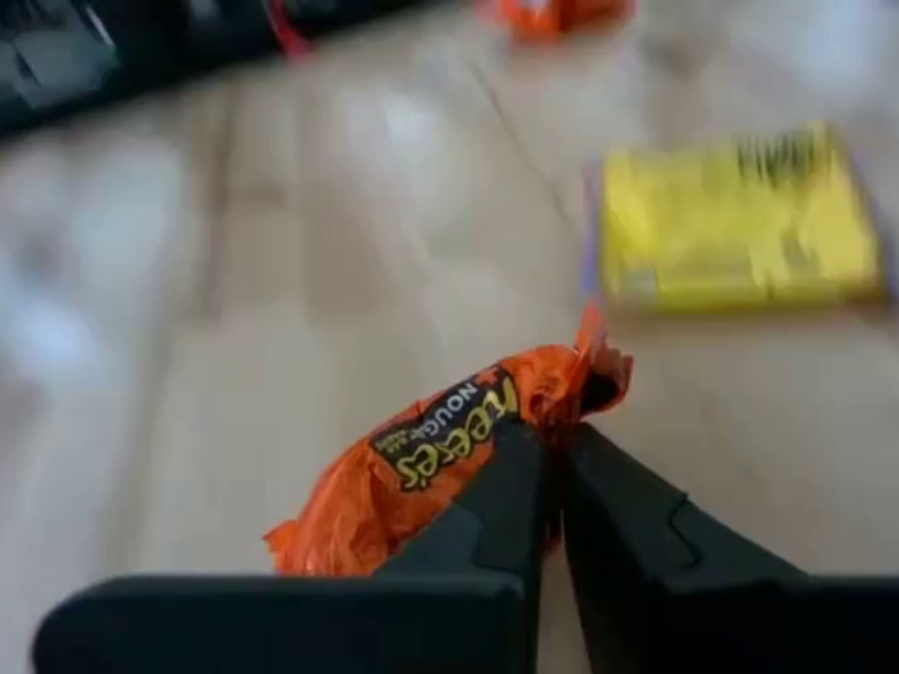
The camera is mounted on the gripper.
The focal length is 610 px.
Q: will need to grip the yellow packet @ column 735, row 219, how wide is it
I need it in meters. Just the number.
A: 0.076
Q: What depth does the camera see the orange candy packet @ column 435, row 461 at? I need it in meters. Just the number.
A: 0.108
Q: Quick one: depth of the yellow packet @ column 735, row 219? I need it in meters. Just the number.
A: 0.167
